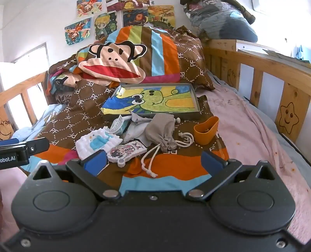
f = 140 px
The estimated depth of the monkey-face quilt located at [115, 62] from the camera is 0.67 m.
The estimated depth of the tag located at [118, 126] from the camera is 0.41 m.
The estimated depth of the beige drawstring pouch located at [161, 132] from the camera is 0.37 m.
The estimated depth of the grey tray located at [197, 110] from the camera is 0.50 m.
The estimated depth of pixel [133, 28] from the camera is 0.85 m.
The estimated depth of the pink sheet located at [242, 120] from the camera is 0.41 m.
